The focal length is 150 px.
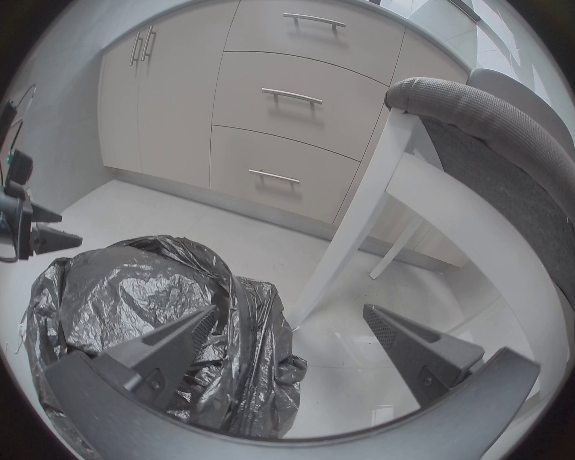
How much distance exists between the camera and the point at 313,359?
285 mm

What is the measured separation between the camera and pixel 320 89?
298mm

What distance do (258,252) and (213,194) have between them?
318 millimetres

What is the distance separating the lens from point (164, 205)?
550mm

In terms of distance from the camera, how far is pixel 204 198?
610mm

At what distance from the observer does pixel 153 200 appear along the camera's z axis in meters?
0.553

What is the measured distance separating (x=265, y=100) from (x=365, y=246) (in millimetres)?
640

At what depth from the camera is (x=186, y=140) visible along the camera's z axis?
414mm

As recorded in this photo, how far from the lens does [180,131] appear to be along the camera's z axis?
1.293 feet

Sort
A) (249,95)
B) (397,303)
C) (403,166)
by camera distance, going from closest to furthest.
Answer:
1. (403,166)
2. (249,95)
3. (397,303)

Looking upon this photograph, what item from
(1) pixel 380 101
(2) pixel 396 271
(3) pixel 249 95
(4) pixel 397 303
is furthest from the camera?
(2) pixel 396 271

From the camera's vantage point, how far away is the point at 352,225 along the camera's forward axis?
157mm

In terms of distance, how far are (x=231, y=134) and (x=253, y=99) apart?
117 mm

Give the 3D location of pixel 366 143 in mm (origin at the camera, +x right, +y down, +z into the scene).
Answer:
(214, -238, 359)

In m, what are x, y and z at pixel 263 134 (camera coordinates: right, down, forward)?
(-0.067, -0.268, 0.389)

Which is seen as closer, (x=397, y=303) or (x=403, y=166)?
(x=403, y=166)

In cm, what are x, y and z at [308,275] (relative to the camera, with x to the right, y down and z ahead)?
(6.8, 14.0, 47.5)

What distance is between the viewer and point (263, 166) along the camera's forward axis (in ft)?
1.463

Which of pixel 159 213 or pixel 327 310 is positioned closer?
pixel 327 310

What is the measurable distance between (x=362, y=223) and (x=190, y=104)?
0.566 meters

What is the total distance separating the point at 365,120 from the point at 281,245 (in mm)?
463

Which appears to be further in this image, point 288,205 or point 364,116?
point 288,205

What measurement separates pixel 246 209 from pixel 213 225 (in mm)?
148
